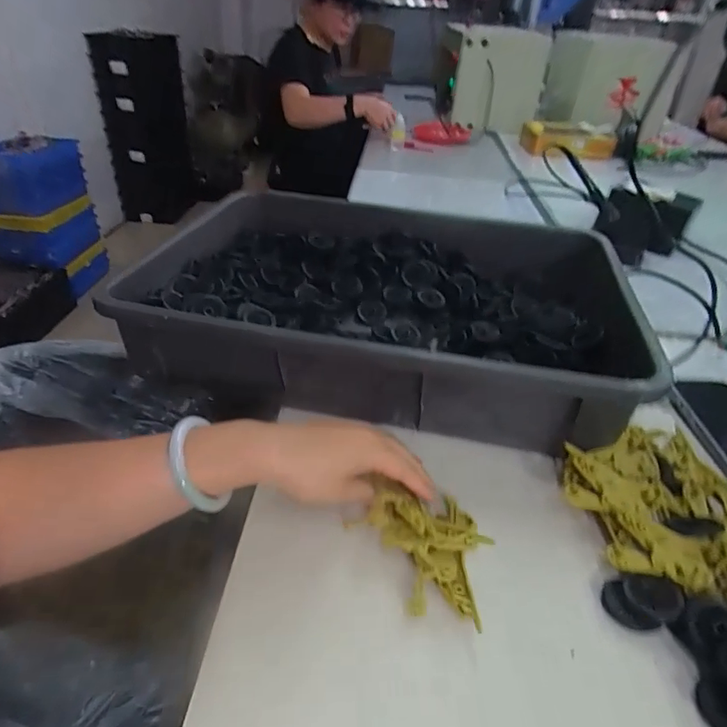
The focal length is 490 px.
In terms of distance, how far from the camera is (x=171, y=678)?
1.240ft

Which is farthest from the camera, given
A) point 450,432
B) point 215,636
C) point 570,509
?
point 450,432

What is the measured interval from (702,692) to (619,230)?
0.730 m

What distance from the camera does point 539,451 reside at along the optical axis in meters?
0.443

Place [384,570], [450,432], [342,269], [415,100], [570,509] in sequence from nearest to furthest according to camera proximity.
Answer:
[384,570]
[570,509]
[450,432]
[342,269]
[415,100]

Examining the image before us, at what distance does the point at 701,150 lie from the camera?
134.3 cm

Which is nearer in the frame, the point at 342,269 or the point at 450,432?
the point at 450,432

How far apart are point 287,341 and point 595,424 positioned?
26.8 cm

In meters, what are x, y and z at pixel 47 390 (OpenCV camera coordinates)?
(-0.427, 0.037, 0.662)

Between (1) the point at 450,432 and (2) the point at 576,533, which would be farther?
(1) the point at 450,432

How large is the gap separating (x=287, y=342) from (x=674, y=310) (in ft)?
1.824

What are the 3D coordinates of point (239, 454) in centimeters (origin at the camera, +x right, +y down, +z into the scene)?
(-8.8, 6.5, 35.1)

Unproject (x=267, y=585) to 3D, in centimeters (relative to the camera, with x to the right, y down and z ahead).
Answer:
(-6.6, 15.4, 33.9)

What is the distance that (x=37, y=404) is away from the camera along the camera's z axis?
65.5 centimetres

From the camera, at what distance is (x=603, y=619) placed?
0.331m

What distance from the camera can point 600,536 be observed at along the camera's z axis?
1.216 feet

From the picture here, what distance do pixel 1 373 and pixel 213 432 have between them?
459mm

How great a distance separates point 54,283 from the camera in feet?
6.305

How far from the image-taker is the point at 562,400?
0.391 m

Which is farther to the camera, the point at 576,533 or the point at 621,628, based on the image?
the point at 576,533

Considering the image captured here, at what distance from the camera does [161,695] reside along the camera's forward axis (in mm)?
365

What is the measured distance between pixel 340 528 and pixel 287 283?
0.370 metres

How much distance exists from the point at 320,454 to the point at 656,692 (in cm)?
25.5
